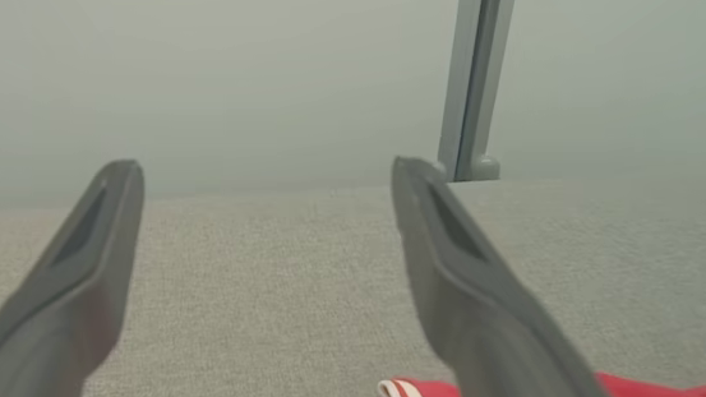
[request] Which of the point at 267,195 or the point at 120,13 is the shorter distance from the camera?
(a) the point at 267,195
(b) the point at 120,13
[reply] a
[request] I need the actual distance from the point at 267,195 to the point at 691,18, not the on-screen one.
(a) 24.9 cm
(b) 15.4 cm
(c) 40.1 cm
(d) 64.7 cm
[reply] d
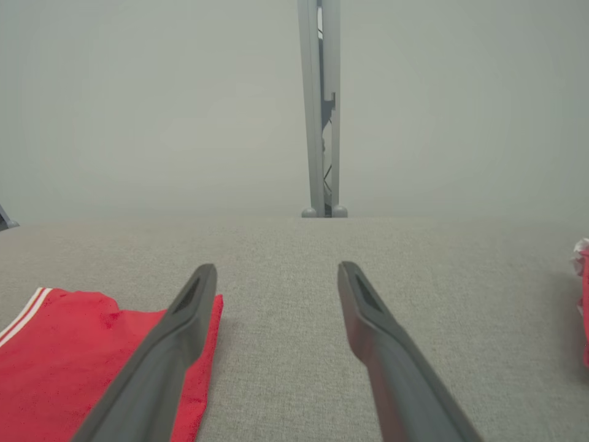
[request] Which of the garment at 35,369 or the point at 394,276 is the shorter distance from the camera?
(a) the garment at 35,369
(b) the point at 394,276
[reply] a
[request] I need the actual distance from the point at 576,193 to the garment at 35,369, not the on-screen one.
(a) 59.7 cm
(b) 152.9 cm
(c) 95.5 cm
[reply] c
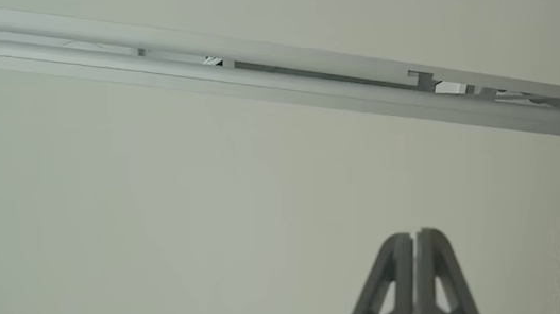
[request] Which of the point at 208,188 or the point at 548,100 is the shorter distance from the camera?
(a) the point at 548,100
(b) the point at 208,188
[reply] a
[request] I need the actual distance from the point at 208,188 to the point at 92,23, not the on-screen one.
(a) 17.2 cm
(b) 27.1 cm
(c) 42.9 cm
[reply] b
